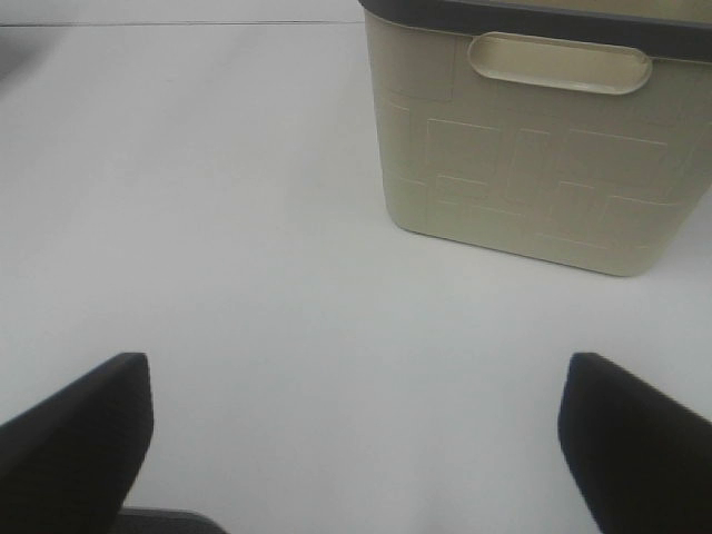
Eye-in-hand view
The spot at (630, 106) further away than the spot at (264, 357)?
No
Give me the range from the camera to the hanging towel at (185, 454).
No hanging towel in view
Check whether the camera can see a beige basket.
Yes
